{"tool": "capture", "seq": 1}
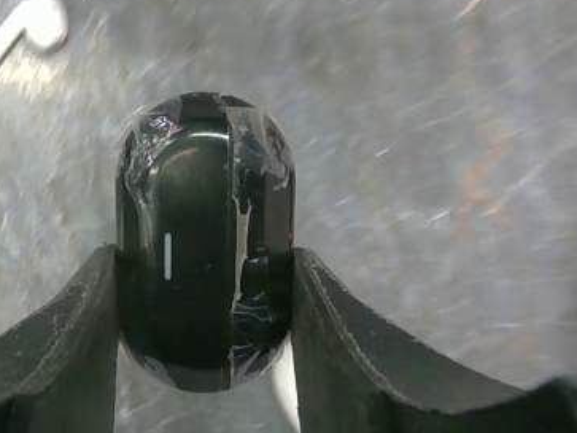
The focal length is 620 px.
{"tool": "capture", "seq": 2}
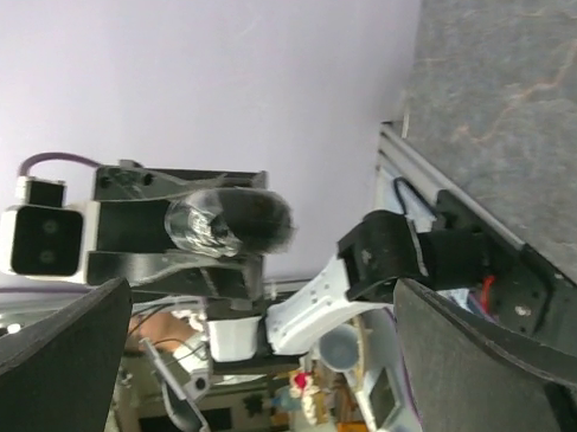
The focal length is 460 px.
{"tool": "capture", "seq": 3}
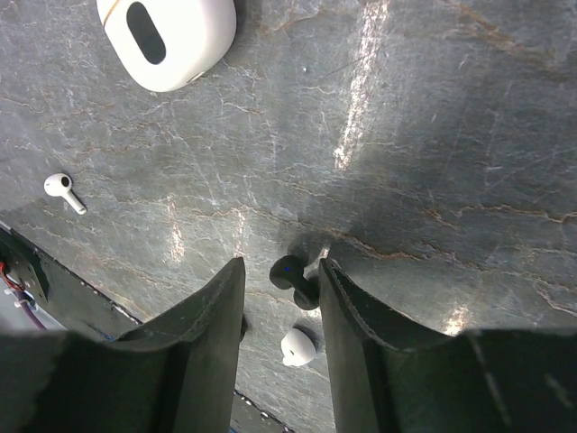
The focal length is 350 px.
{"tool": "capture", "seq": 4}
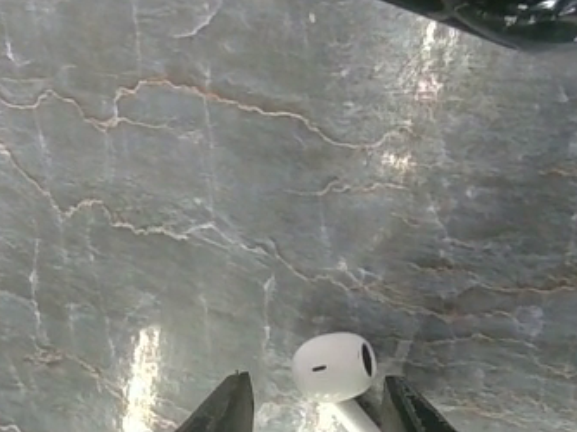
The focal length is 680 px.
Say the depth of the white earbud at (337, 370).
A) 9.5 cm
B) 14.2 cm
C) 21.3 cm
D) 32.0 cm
B) 14.2 cm
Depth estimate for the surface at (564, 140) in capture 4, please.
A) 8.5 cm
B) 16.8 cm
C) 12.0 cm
C) 12.0 cm
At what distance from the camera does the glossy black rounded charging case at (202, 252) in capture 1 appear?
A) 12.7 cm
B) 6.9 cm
A) 12.7 cm
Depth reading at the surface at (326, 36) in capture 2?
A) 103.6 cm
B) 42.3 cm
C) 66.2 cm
C) 66.2 cm
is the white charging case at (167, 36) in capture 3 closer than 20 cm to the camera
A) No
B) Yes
B) Yes
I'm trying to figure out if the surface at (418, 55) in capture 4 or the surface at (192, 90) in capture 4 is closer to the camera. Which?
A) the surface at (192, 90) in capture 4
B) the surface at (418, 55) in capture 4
B) the surface at (418, 55) in capture 4
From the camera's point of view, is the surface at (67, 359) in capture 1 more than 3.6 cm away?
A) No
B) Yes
B) Yes
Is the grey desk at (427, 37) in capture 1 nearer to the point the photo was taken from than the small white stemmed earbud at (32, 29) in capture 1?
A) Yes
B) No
B) No
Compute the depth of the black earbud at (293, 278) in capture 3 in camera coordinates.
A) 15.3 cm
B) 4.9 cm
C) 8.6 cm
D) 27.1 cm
A) 15.3 cm
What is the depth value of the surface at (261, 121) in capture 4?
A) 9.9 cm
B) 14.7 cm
B) 14.7 cm
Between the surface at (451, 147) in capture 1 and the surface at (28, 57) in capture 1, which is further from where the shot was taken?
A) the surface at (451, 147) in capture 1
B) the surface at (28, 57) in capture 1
A) the surface at (451, 147) in capture 1
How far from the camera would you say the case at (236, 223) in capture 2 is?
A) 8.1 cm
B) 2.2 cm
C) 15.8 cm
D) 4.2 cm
C) 15.8 cm
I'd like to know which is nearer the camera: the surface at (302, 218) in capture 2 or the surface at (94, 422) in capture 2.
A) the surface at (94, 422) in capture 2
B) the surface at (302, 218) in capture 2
A) the surface at (94, 422) in capture 2
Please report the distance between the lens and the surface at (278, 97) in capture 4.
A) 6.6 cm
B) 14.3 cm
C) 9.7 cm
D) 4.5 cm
B) 14.3 cm
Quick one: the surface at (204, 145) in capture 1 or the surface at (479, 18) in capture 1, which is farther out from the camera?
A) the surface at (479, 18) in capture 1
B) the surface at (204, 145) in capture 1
A) the surface at (479, 18) in capture 1
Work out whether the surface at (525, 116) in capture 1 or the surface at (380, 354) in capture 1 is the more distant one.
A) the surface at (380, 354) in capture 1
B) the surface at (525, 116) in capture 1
B) the surface at (525, 116) in capture 1
